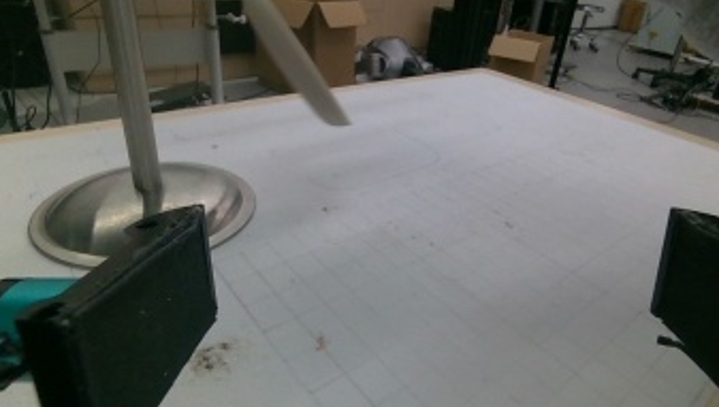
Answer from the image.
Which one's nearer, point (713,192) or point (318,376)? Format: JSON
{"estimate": "point (318,376)"}
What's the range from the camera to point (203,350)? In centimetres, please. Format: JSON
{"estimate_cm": 24.5}
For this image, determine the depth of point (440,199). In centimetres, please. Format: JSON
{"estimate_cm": 40.4}
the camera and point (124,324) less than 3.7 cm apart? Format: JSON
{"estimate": false}
